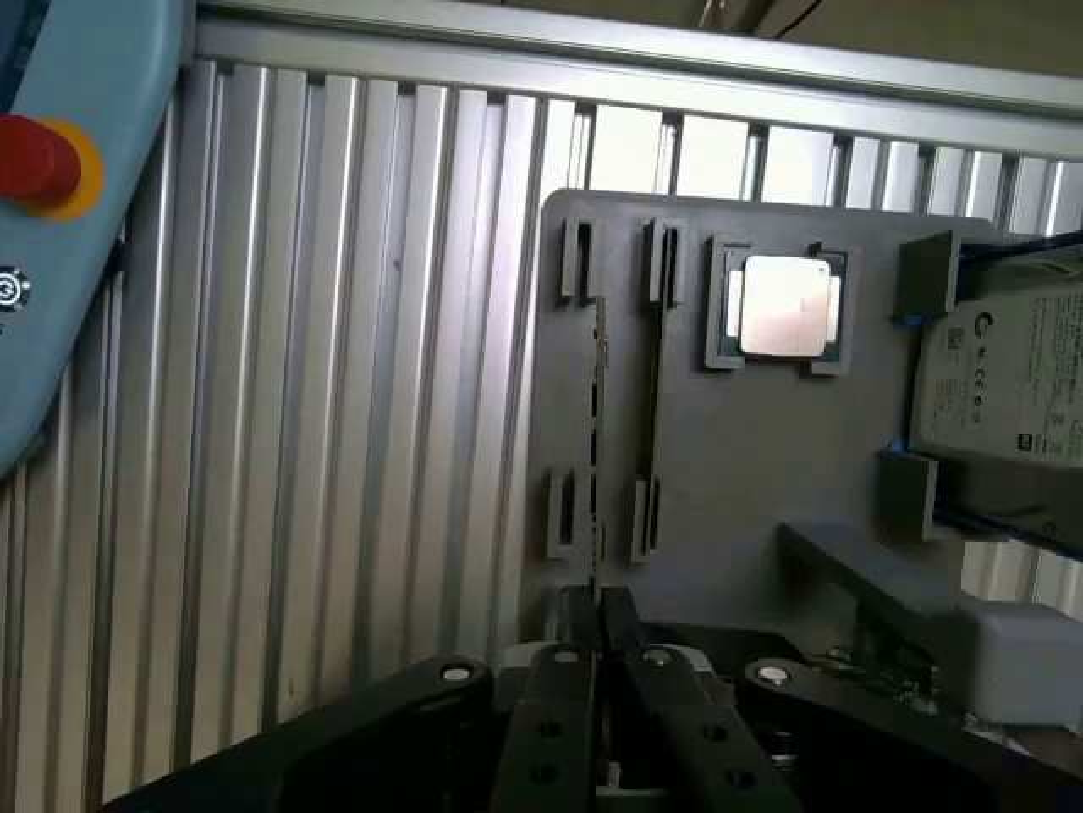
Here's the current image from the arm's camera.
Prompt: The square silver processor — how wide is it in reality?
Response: approx. 4.9cm

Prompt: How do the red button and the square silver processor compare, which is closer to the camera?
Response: the red button

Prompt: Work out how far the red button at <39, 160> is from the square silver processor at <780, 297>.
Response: approx. 28.5cm

